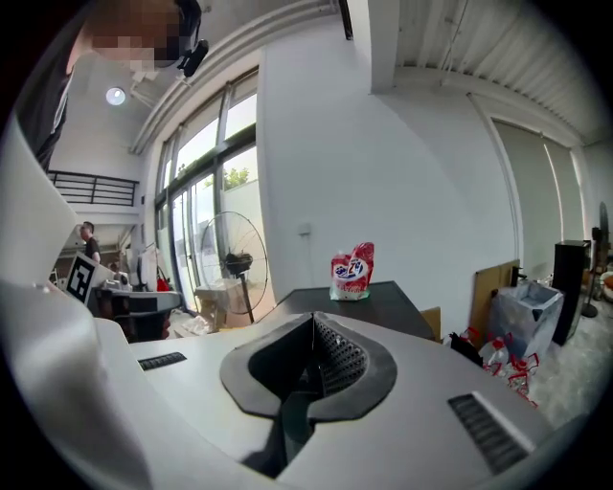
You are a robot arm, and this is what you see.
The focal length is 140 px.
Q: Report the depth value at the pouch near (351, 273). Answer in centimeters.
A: 58.8 centimeters
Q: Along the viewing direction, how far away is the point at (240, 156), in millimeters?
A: 1688 millimeters
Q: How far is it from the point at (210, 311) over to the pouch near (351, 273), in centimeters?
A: 137.5 centimeters
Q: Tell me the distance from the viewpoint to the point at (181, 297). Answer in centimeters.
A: 227.0 centimeters
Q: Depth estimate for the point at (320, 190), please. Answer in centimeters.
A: 108.4 centimeters
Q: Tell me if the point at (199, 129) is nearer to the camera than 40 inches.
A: nope
